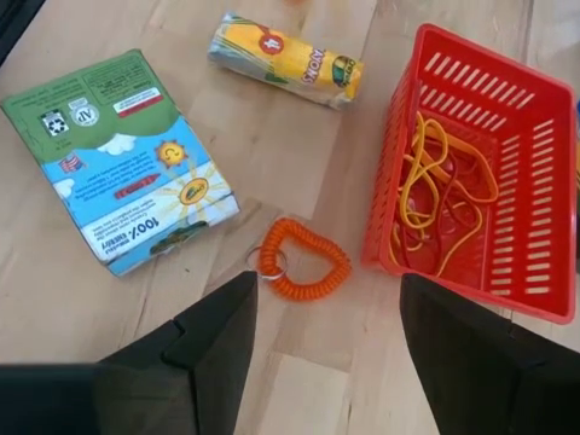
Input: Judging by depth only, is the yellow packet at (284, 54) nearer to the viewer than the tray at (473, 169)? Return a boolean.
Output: true
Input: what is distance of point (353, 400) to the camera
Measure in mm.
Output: 219 mm
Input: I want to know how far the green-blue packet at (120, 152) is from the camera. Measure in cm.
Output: 19.9 cm
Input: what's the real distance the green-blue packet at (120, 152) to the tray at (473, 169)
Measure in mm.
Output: 228 mm
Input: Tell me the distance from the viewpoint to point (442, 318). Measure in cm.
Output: 8.1 cm
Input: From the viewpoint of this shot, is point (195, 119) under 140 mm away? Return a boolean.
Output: false
